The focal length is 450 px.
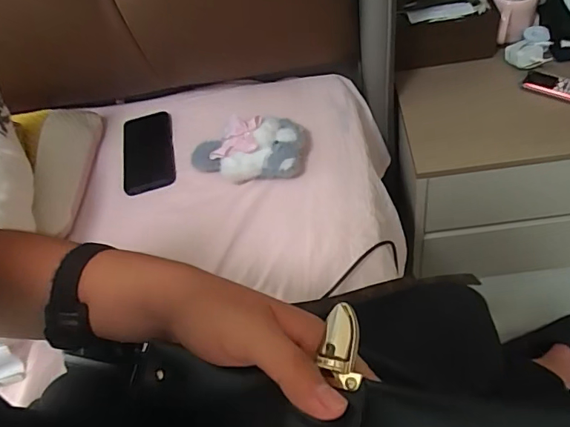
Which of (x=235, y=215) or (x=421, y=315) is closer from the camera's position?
(x=421, y=315)

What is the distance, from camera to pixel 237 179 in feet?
2.287

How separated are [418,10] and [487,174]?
1.178 feet

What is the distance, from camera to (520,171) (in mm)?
730

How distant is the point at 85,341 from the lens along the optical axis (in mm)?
336

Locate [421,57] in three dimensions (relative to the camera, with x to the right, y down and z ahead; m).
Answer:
(0.271, -0.310, 0.852)

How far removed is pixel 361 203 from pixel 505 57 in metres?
0.453

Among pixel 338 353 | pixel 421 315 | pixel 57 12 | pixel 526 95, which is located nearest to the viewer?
pixel 338 353

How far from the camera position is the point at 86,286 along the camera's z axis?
33.2 centimetres

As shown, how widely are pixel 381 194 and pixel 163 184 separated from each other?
0.345 meters

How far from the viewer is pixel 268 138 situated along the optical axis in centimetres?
67.0

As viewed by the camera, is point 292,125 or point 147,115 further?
point 147,115

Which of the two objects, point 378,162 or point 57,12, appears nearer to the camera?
point 57,12

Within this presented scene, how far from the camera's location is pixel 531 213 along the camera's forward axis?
2.760ft

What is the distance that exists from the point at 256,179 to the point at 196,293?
424 millimetres

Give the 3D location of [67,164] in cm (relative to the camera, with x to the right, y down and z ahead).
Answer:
(-34.0, -7.9, 75.9)

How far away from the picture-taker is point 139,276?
314 mm

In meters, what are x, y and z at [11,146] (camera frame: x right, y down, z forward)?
(-0.349, -0.089, 0.625)

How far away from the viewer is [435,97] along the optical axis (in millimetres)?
831

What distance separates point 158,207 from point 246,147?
172 millimetres

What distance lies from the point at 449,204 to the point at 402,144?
14.8 centimetres

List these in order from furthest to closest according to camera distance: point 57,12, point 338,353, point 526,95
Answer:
point 526,95 > point 57,12 > point 338,353

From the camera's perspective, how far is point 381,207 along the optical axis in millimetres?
681
